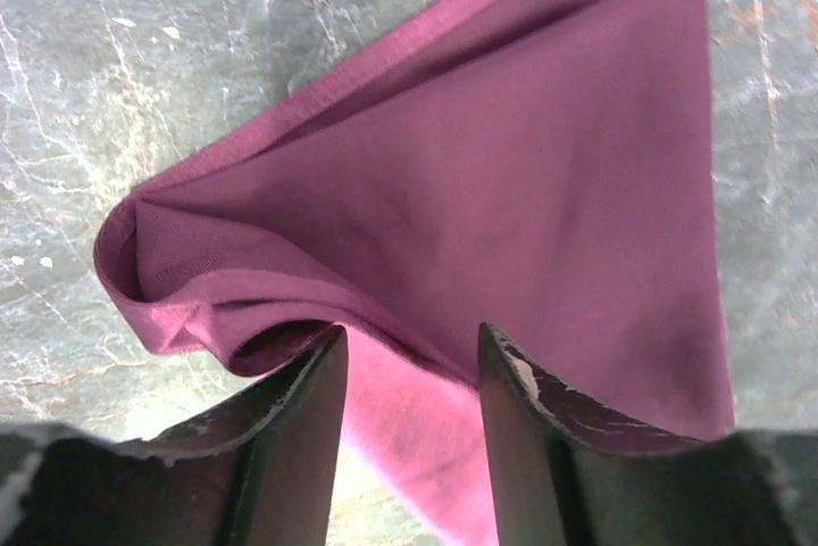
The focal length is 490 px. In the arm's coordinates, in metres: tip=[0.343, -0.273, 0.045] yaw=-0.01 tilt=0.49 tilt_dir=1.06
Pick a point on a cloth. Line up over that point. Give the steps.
Cloth: pixel (467, 187)
Where the gripper would land: (391, 293)
Gap right in the picture ~ 0.027 m
Gap up in the picture ~ 0.036 m
Picture right, in the arm's axes = (cos(yaw), sin(yaw)) = (cos(-0.01), sin(-0.01)) = (1.000, -0.010)
Picture up, in the arm's axes = (-sin(yaw), cos(yaw)) = (0.010, 1.000)
Move = gap right * picture right + gap up * picture up = 0.027 * (1.000, -0.010) + 0.036 * (0.010, 1.000) = (0.027, 0.036) m
Target = tip + move = (0.343, -0.273) + (0.027, 0.036) = (0.370, -0.237) m
Distance to move = sqrt(0.027**2 + 0.036**2) = 0.045 m
Lined up before the move (within 0.02 m)? 0.045 >= 0.02, so no
